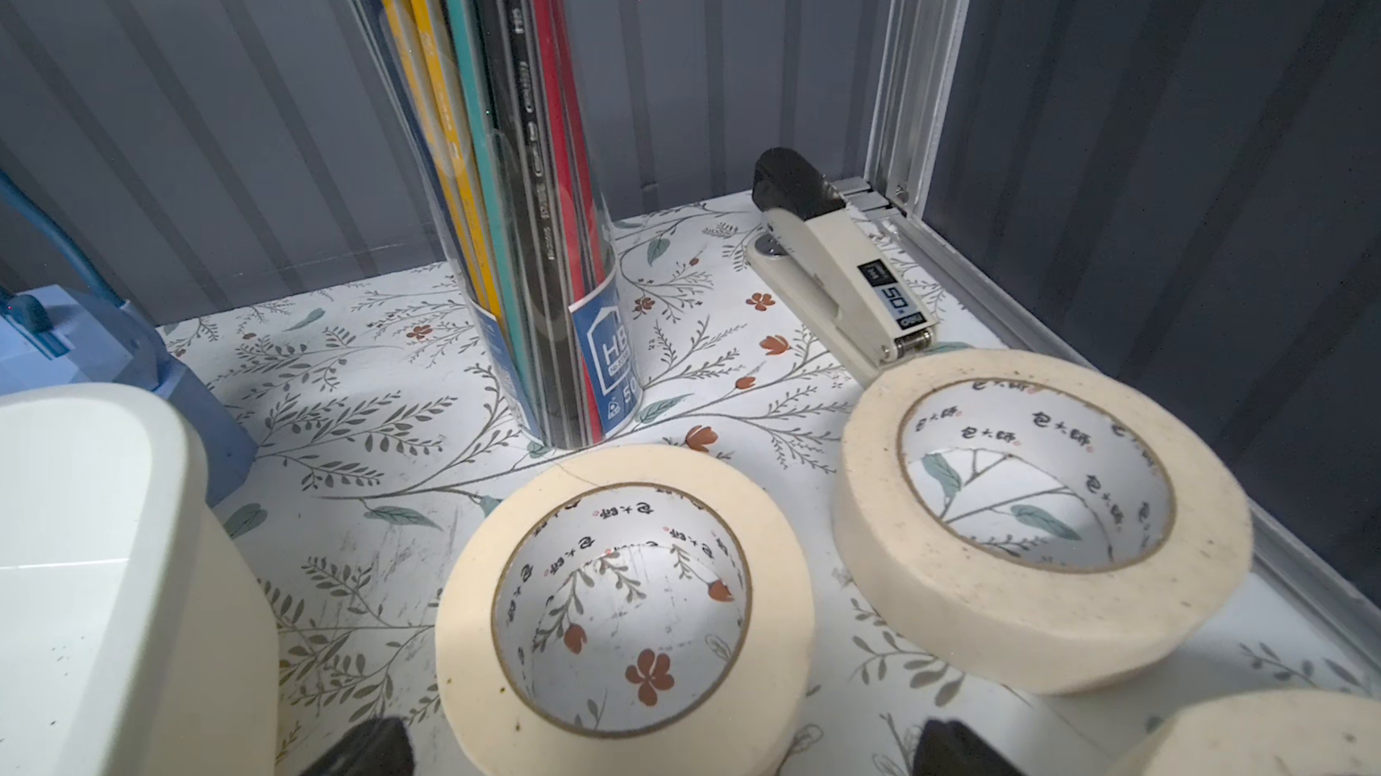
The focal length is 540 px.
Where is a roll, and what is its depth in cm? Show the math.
Location: (1042, 520)
Edge pixels: (962, 668), (1107, 378)
Size in pixels = sqrt((1107 - 962)**2 + (668 - 378)**2) = 324 px
Actual size ~ 11.7 cm
Depth = focal length * actual size / size in pixels = 540 * 11.7 / 324 = 19.5 cm
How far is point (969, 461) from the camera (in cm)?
23.3
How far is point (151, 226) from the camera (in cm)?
38.2
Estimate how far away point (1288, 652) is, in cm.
17.1
